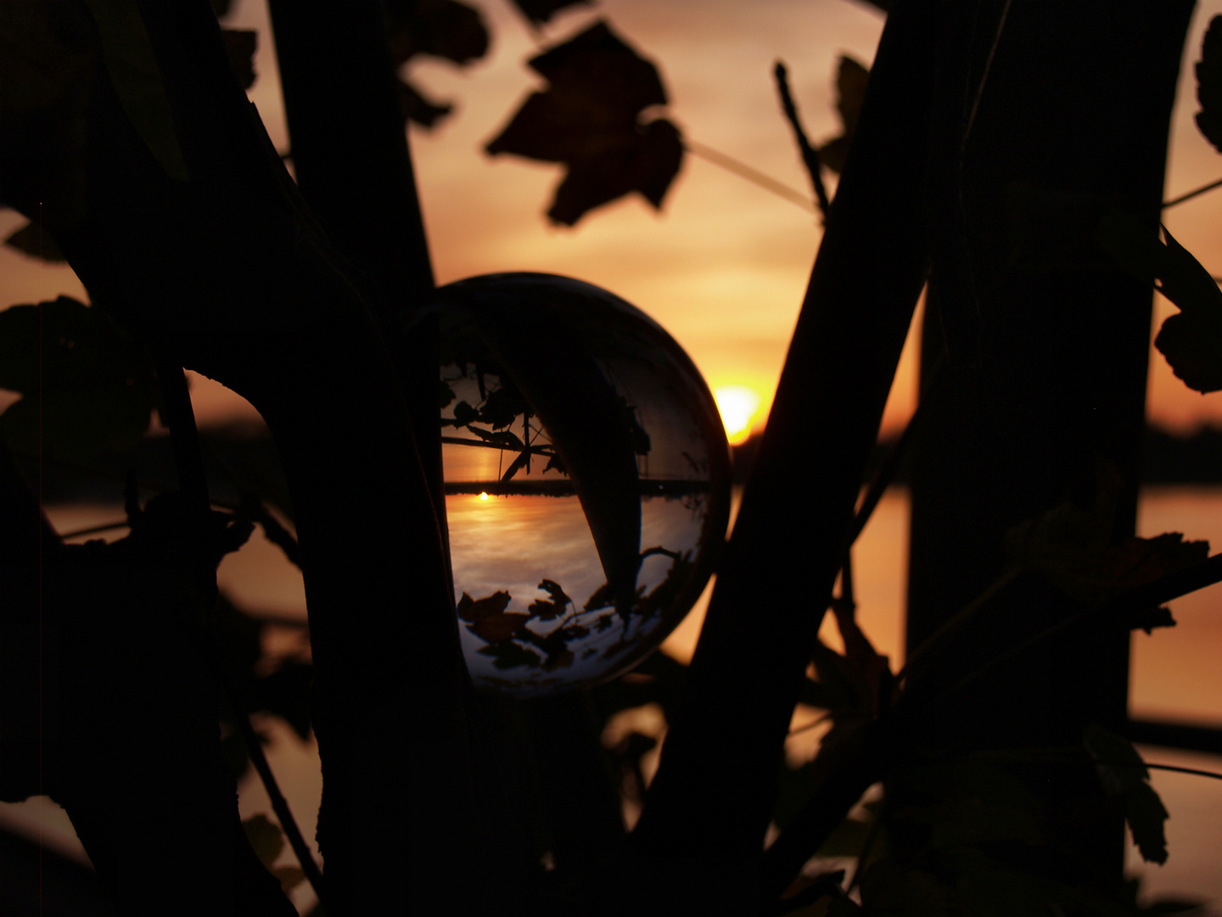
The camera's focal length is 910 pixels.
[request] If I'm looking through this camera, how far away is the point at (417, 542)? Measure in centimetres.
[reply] 13.1
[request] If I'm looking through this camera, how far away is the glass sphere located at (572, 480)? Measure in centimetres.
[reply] 15.9
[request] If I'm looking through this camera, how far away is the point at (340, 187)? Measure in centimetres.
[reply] 17.8
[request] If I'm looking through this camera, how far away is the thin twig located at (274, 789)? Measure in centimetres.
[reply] 16.6
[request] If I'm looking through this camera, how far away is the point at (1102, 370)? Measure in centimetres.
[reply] 21.7
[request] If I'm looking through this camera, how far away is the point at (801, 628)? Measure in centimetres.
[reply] 16.7
